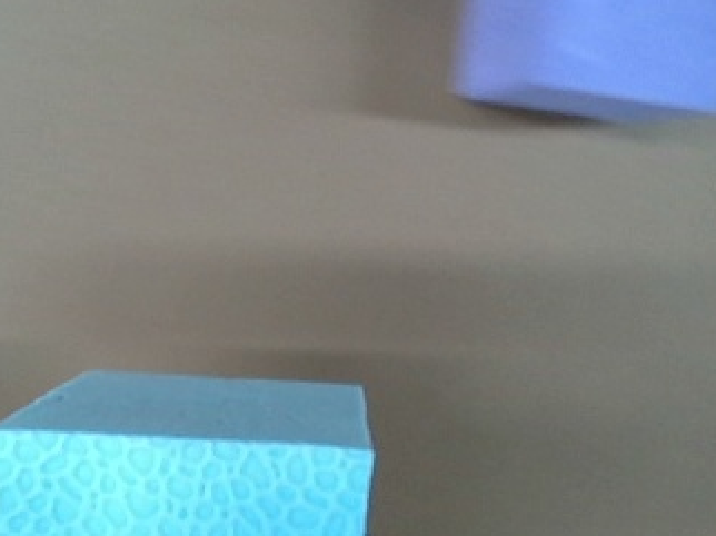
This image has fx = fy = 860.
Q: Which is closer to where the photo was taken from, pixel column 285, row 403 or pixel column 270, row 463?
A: pixel column 270, row 463
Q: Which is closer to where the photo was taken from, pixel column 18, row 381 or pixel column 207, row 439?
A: pixel column 207, row 439
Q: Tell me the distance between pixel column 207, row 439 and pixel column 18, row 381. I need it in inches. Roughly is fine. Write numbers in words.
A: seven inches
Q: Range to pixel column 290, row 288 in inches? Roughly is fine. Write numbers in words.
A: twelve inches
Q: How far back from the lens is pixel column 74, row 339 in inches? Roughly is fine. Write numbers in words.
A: eleven inches
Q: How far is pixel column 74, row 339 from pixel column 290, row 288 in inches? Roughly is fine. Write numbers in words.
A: three inches
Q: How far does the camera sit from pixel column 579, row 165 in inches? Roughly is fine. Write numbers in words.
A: twelve inches
